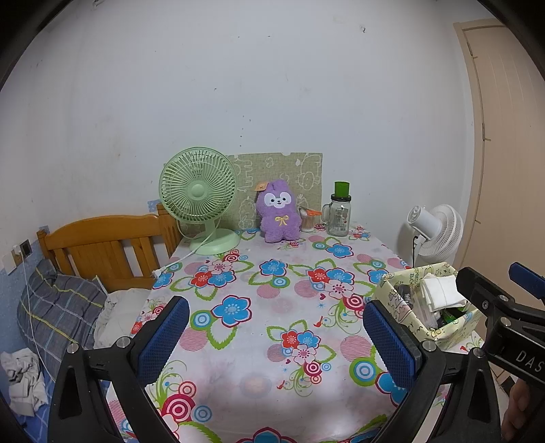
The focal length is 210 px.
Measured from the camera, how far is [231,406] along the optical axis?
221mm

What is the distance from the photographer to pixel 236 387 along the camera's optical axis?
0.25m

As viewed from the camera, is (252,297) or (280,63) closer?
(252,297)

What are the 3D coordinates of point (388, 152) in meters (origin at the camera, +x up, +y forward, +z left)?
(0.373, 0.759, -0.492)

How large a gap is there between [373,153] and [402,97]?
338 millimetres

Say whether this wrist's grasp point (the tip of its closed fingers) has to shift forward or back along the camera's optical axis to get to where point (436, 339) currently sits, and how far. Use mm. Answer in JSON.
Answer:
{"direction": "forward", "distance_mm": 61}

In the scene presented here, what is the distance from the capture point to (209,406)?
0.22 meters

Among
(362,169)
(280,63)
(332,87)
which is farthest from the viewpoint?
(362,169)

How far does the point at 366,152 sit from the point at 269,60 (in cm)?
52.9

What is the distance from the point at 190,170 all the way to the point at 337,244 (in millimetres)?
497

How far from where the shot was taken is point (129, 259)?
2.543 ft

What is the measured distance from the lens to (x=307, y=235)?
0.74m

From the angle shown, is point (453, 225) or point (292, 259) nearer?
point (292, 259)

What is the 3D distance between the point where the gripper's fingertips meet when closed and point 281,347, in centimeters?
24.7

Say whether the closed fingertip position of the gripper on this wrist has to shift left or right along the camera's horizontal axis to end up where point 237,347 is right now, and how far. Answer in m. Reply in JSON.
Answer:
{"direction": "left", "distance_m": 0.064}

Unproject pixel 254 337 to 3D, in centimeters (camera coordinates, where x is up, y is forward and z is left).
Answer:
(-17.9, 34.6, 3.6)

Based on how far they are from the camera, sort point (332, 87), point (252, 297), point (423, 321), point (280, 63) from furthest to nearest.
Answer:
1. point (332, 87)
2. point (280, 63)
3. point (252, 297)
4. point (423, 321)

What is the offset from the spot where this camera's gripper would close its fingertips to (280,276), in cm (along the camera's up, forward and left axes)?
(-6.1, 39.0, -1.4)

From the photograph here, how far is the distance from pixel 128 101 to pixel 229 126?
0.44m

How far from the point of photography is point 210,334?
350 millimetres

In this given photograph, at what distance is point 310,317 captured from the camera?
387mm

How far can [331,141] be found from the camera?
28.45 inches

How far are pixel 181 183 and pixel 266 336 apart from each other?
420 mm

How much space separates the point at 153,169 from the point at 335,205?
0.69m

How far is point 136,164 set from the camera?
643 mm

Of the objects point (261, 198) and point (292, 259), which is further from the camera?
point (261, 198)

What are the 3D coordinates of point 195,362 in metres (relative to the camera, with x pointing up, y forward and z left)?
(-0.209, 0.289, 0.133)
